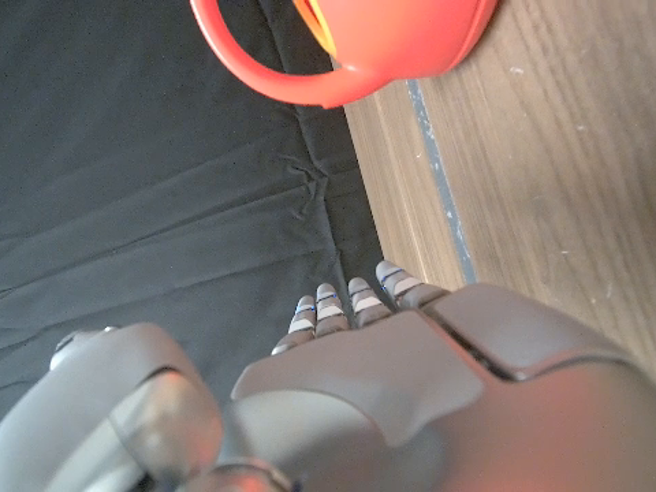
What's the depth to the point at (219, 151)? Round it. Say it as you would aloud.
Fifty-four centimetres.
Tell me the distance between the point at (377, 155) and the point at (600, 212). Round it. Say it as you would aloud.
Thirty centimetres.
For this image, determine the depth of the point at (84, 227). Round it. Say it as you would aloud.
Fifty-three centimetres.
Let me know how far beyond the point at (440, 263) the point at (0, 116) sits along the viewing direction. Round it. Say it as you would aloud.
Twenty-six centimetres.
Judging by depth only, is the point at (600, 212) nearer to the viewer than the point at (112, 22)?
Yes.
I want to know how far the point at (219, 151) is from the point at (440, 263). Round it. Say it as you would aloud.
Forty-two centimetres.
